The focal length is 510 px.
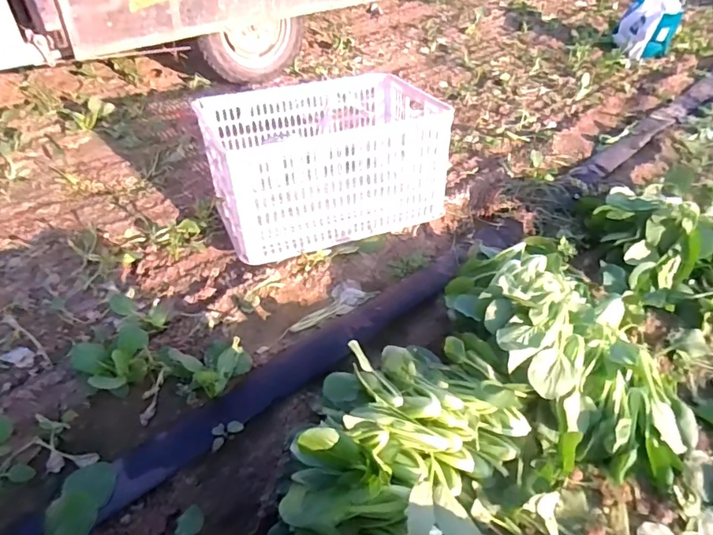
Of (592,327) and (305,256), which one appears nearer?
(592,327)

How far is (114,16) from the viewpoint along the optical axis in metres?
1.842

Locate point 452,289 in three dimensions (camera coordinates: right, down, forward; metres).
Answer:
(0.220, 0.052, 1.164)

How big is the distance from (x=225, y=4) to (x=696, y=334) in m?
2.009

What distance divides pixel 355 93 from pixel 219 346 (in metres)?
0.932

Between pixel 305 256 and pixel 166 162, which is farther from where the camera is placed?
pixel 166 162

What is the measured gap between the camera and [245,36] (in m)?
2.233

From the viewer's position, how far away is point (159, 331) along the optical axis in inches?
44.80

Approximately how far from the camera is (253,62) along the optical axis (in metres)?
2.321

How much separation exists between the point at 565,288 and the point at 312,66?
76.38 inches

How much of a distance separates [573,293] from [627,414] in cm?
27.5

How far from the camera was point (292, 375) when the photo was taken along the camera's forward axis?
1.053 meters

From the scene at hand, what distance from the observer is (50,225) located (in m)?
1.498

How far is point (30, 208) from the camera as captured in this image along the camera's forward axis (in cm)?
155.6

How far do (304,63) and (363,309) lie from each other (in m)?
1.825

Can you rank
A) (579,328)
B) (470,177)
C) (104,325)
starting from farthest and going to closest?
(470,177) → (104,325) → (579,328)

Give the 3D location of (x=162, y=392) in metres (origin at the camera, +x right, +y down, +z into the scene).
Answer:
(-0.393, 0.254, 1.051)

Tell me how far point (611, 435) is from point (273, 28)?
2.132 meters

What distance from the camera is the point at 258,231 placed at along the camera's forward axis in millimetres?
1263

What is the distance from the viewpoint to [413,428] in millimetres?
829

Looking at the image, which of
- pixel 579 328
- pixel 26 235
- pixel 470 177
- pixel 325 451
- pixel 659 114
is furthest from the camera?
pixel 659 114

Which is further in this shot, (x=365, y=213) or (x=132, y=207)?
(x=132, y=207)

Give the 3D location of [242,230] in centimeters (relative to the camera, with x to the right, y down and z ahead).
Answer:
(-27.8, -9.0, 126.1)
